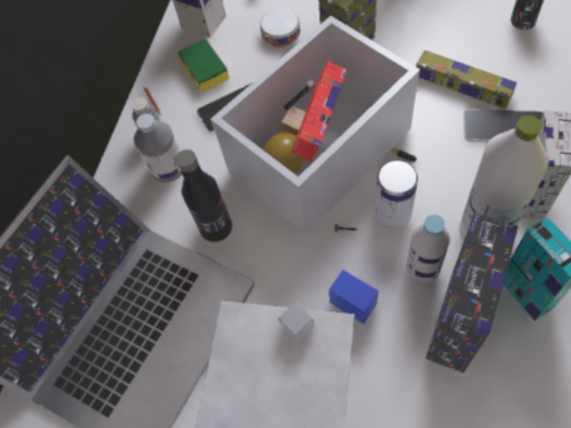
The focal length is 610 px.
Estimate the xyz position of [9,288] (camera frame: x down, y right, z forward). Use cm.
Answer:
(11.2, -41.7, 93.9)

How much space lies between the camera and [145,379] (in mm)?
984

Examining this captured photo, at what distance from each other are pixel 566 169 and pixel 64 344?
0.84 m

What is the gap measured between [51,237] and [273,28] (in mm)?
627

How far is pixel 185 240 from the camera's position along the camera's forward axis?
1.11 meters

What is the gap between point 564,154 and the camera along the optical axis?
3.008 feet

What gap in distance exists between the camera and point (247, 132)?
3.617 feet

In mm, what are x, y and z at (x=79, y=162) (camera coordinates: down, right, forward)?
(-108, -426, 1275)

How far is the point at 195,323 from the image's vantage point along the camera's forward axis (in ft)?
3.34

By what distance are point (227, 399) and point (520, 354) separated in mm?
471

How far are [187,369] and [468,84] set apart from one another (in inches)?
28.91

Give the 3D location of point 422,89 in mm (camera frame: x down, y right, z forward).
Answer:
(-249, 274, 1213)

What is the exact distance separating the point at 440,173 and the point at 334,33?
321mm

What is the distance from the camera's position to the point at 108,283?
3.483 ft

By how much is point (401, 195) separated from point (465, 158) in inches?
8.98

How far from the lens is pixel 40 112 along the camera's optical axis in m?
1.12

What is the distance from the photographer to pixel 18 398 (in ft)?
3.29

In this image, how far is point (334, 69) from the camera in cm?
107.4
